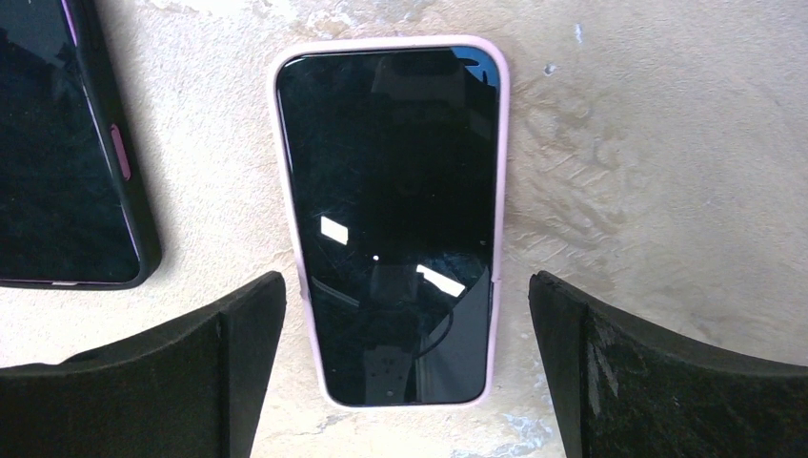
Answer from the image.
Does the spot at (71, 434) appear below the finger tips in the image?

yes

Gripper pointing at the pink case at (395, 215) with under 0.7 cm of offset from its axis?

no

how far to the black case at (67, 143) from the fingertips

12.1 cm

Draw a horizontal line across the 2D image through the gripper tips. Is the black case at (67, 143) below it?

no

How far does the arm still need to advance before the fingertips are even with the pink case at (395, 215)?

1.4 cm

